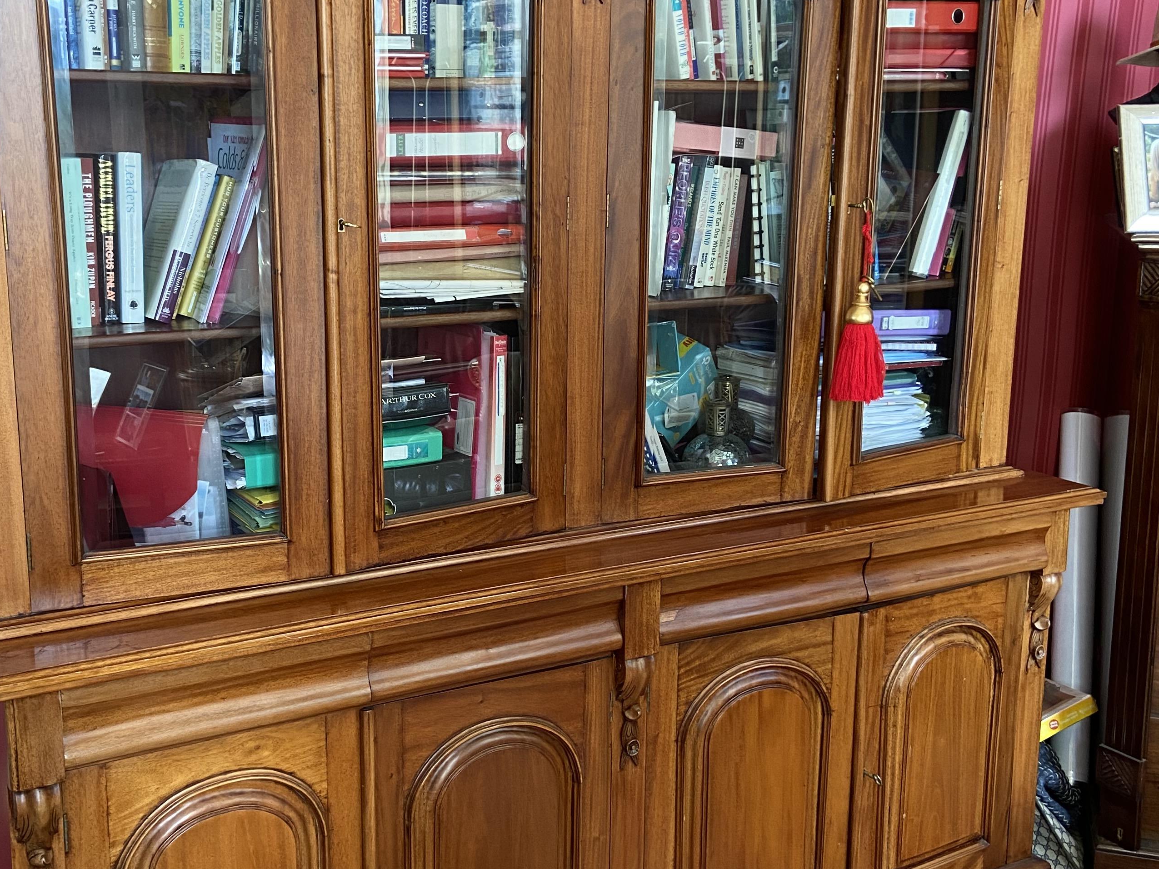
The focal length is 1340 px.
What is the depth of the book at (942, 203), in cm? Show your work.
Endpoints: (959, 110), (920, 277)
Actual span ≈ 29.7 cm
Span in the image = sqrt((959 - 920)^2 + (277 - 110)^2) = 171 px
Depth = focal length * actual span / span in the image = 1340 * 29.7 / 171 = 232.7 cm
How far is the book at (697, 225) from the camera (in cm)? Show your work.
Endpoints: (710, 163), (694, 286)
Actual span ≈ 19.9 cm
Span in the image = sqrt((710 - 694)^2 + (286 - 163)^2) = 124 px
Depth = focal length * actual span / span in the image = 1340 * 19.9 / 124 = 215.0 cm
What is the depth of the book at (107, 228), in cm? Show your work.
Endpoints: (106, 153), (110, 324)
Actual span ≈ 21.7 cm
Span in the image = sqrt((110 - 106)^2 + (324 - 153)^2) = 171 px
Depth = focal length * actual span / span in the image = 1340 * 21.7 / 171 = 170.0 cm
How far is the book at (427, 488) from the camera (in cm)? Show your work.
Endpoints: (383, 491), (471, 474)
Actual span ≈ 13.1 cm
Span in the image = sqrt((471 - 383)^2 + (491 - 474)^2) = 90 px
Depth = focal length * actual span / span in the image = 1340 * 13.1 / 90 = 195.0 cm
